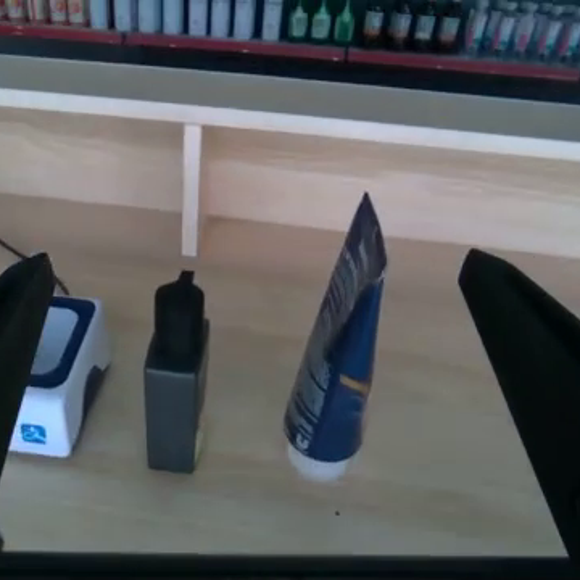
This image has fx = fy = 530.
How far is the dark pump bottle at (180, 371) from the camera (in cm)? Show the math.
Actual span ~ 3.6 cm
Opposite edges: (144, 369), (205, 373)
Span in pixels = sqrt((205 - 144)**2 + (373 - 369)**2) = 61 px
Distance from the camera = focal length * actual span / span in pixels = 530 * 3.6 / 61 = 31.3 cm
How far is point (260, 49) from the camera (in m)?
1.825
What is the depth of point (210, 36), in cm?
185.9
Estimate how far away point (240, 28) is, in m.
1.837
